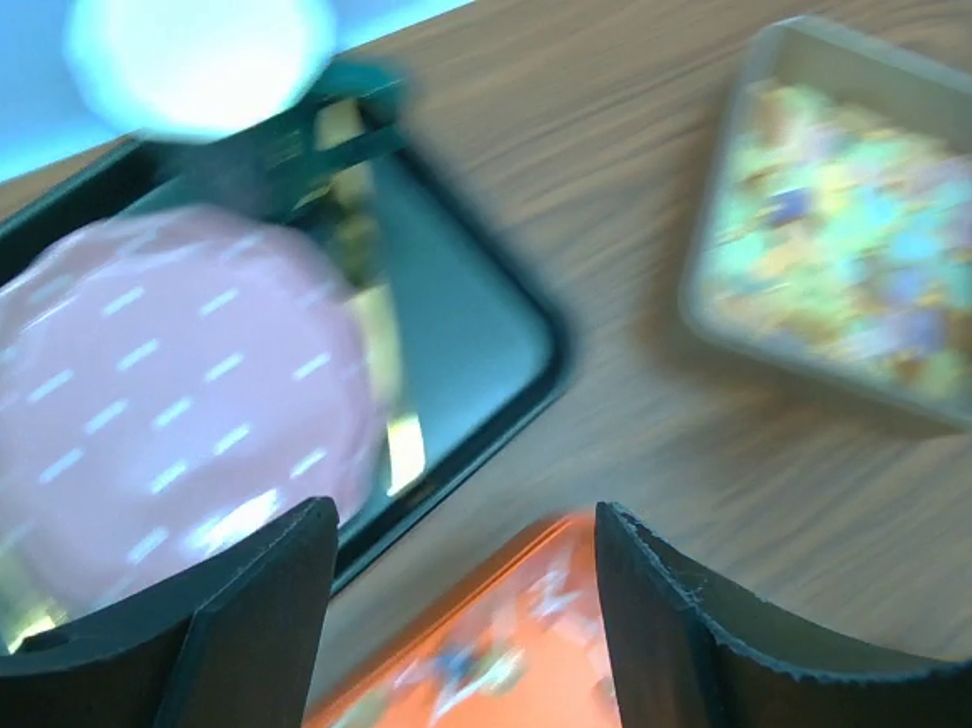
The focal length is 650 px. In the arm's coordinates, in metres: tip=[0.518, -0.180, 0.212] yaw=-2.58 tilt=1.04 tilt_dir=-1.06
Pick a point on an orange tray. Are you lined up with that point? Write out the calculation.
Orange tray: pixel (492, 707)
Spot straight below the gripper: (447, 527)
Gap right in the picture ≈ 0.024 m
Gap up in the picture ≈ -0.088 m
Picture right, in the arm's axes = (cos(yaw), sin(yaw)) = (cos(-2.58), sin(-2.58)) = (-0.846, -0.533)
Picture up, in the arm's axes = (-sin(yaw), cos(yaw)) = (0.533, -0.846)
Move = gap right × picture right + gap up × picture up = 0.024 × (-0.846, -0.533) + (-0.088) × (0.533, -0.846) = (-0.067, 0.062) m
New position = tip + move = (0.518, -0.180) + (-0.067, 0.062) = (0.451, -0.118) m
Length of the move = √((-0.067)² + 0.062²) = 0.091 m
Lined up (within 0.02 m)? 0.091 ≥ 0.02, so no
